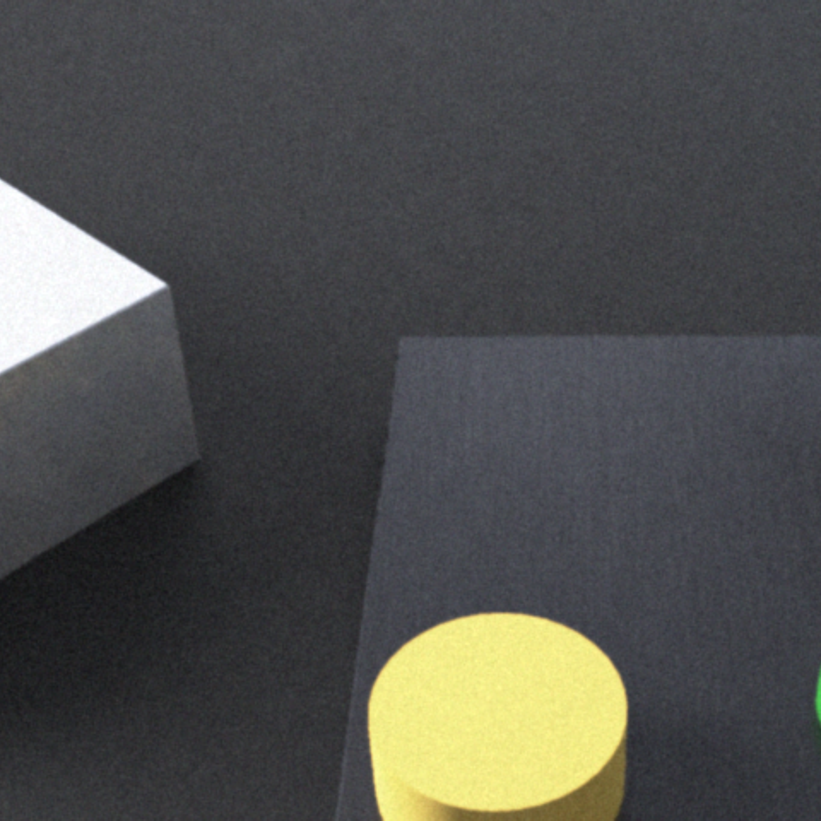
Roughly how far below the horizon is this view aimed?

39 deg.

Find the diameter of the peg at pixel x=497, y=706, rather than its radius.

46mm.

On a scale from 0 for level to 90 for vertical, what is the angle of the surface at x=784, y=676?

0 deg.

